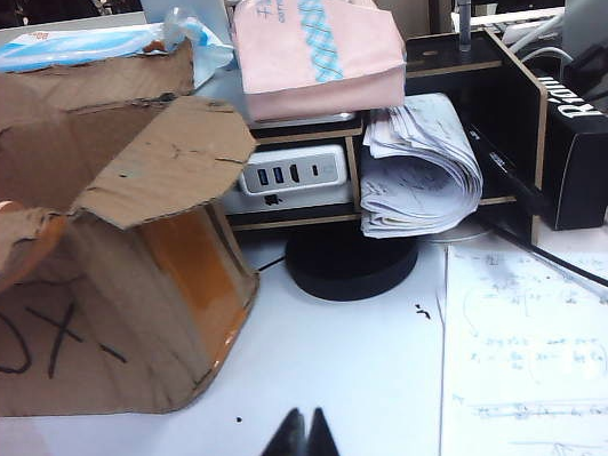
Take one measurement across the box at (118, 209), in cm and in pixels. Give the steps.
True size ≈ 21.7 cm
Edge pixels: (115, 59), (124, 411)
Size in pixels = √((124 − 115)² + (411 − 59)²) = 352 px
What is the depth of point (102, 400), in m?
0.29
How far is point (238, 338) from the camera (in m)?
0.34
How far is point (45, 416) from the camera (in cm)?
30.2
